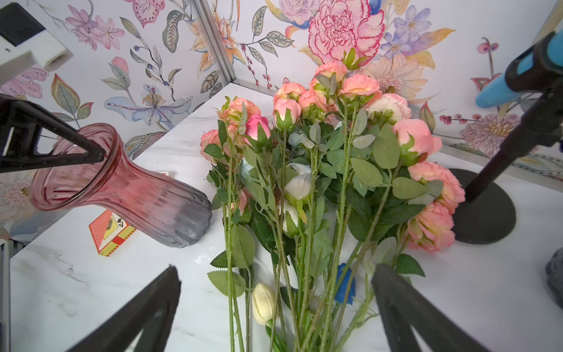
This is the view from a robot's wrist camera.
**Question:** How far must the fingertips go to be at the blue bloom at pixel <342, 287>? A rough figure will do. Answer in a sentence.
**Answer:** From the end effector fingertips to the blue bloom at pixel <342, 287> it is 19 centimeters.

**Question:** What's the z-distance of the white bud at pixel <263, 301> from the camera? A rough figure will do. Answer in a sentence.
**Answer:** The white bud at pixel <263, 301> is at a depth of 26 centimeters.

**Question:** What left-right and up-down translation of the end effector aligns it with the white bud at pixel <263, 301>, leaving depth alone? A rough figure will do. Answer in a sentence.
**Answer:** In the wrist camera view, aligning the jaws with the white bud at pixel <263, 301> takes a move of 2 centimeters left and 17 centimeters down.

